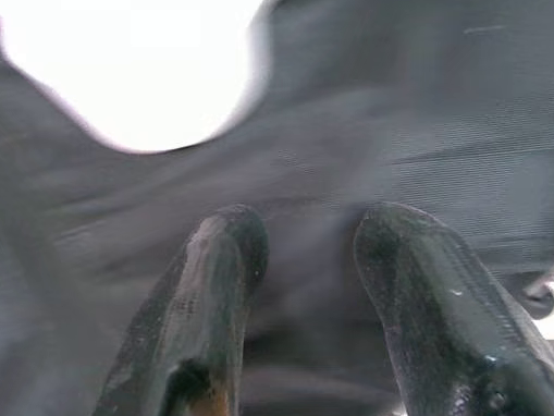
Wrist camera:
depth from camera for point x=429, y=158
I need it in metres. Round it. 0.11 m
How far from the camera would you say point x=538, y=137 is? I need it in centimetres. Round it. 11 cm
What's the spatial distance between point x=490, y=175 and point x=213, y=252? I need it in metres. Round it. 0.07 m
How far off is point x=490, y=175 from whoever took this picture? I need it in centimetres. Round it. 11 cm
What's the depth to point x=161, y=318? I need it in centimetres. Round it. 6 cm
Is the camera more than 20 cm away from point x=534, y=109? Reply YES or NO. NO
